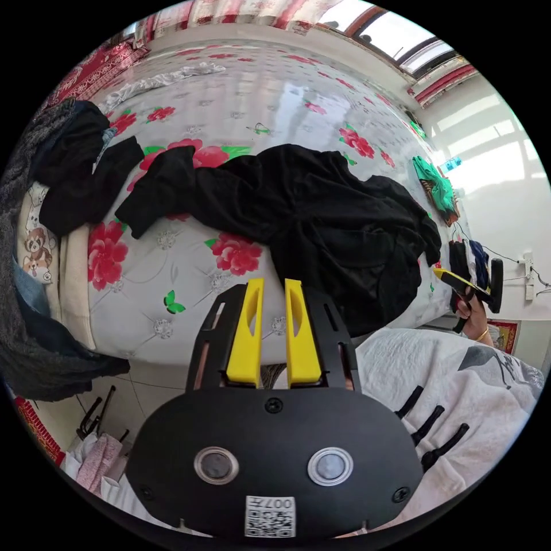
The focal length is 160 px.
How far is pixel (x=198, y=187) from me, looking through this camera? I need it in metres. Round it. Just the number.
Answer: 0.22
Give me the range from the camera to pixel (x=361, y=200). I need it in metres. Round it. Just the number.
Answer: 0.32
Judging by depth only, is pixel (x=302, y=182) nearer to the viewer than pixel (x=236, y=340)? (yes/no)
Answer: no
Give me the depth of pixel (x=206, y=201). I need it in metres. Round it. Just the number.
Answer: 0.23
If you stretched a string from pixel (x=206, y=201) straight to pixel (x=198, y=187), how long would it be? I need it in metres. Round it. Just the number.
Answer: 0.03
Tell me the distance from the viewpoint to pixel (x=261, y=235). I need it in metres. Round it. Just the number.
Answer: 0.27
How far away does pixel (x=334, y=348) sit from the point where this was shot? I need it in metres. Round it. Just the number.
Answer: 0.07
how far between pixel (x=334, y=348) and pixel (x=261, y=235)
I need it in metres. Round it. Just the number.
Answer: 0.23
